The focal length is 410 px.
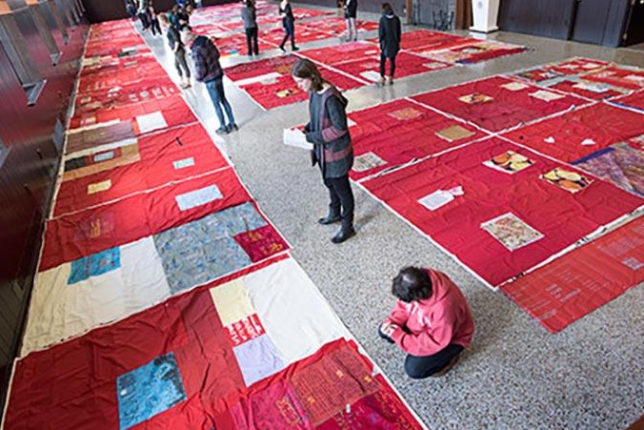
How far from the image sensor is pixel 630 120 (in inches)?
191

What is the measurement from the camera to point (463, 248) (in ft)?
10.4

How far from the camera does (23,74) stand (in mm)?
5538

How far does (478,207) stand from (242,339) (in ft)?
7.48

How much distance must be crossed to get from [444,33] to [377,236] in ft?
27.9

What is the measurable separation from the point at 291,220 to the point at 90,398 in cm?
200

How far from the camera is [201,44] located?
5057 mm

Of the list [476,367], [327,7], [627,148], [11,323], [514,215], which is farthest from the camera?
[327,7]

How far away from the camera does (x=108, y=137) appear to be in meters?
6.00

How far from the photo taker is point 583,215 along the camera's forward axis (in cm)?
337

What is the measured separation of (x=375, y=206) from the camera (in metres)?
3.80

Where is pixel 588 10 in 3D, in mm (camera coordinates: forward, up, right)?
(8051, 3980, 5198)

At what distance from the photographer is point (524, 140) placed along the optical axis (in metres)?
4.63

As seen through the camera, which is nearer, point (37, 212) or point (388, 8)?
point (37, 212)

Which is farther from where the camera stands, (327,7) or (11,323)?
(327,7)

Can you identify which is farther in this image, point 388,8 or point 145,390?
point 388,8

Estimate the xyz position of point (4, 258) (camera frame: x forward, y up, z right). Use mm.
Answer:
(3025, -323, -2344)

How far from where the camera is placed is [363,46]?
962cm

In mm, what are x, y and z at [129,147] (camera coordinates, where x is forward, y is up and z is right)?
(5596, 922, -2630)

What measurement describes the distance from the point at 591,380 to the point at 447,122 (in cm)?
372

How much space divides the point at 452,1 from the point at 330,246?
9323 mm

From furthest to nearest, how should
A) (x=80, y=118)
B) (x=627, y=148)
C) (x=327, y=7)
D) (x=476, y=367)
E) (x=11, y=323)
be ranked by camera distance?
1. (x=327, y=7)
2. (x=80, y=118)
3. (x=627, y=148)
4. (x=11, y=323)
5. (x=476, y=367)

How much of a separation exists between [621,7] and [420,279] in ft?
28.2
